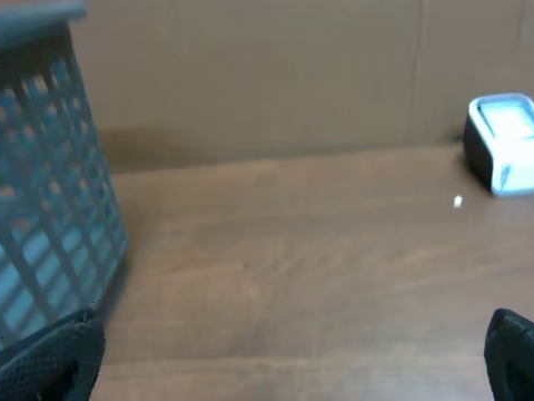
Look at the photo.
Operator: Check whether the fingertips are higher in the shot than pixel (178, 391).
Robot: yes
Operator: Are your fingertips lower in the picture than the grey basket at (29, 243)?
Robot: yes
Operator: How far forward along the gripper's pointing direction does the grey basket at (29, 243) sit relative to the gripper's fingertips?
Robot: 13.7 cm
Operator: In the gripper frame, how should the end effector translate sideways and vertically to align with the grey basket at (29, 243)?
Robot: left 17.8 cm, then down 6.2 cm
